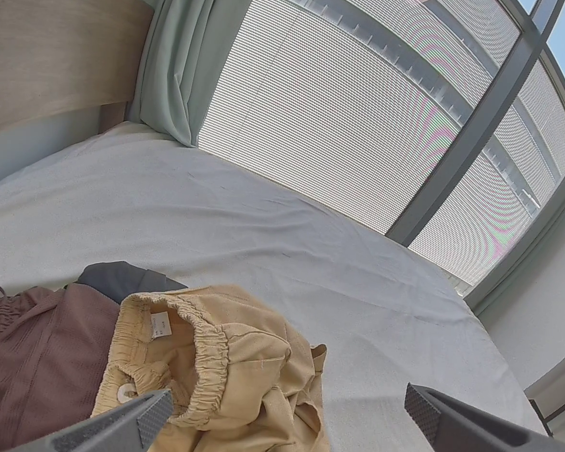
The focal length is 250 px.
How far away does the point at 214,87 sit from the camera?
95.1 cm

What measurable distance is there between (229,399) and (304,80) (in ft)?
3.94

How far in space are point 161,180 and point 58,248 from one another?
0.38 m

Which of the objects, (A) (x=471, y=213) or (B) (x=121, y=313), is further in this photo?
(A) (x=471, y=213)

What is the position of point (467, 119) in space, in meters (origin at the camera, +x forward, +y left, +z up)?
(1.230, -1.077, 0.670)

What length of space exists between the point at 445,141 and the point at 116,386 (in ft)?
5.62

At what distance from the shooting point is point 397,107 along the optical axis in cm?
117.3

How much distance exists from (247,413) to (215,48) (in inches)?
43.70

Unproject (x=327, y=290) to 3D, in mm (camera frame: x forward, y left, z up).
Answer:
(591, -111, -157)

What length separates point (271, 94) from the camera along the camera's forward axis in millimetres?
1070

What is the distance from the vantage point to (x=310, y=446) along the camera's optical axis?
0.21m

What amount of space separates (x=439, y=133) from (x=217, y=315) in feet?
5.08

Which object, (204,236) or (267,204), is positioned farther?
(267,204)

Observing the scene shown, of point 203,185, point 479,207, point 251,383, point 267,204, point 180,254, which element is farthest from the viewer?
point 479,207

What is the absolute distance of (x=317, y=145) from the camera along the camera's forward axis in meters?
1.22

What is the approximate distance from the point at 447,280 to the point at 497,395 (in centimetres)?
92.0

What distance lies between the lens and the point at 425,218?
1376 millimetres

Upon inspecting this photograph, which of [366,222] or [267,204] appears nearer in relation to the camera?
[267,204]

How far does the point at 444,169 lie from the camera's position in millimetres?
1317

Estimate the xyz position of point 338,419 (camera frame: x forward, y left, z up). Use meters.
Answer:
(0.302, -0.088, -0.289)

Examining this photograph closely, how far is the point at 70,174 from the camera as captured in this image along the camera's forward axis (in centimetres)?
47.0

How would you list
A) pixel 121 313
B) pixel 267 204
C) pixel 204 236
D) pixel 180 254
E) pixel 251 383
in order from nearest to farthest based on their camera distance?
1. pixel 251 383
2. pixel 121 313
3. pixel 180 254
4. pixel 204 236
5. pixel 267 204

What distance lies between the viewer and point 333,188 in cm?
135.2
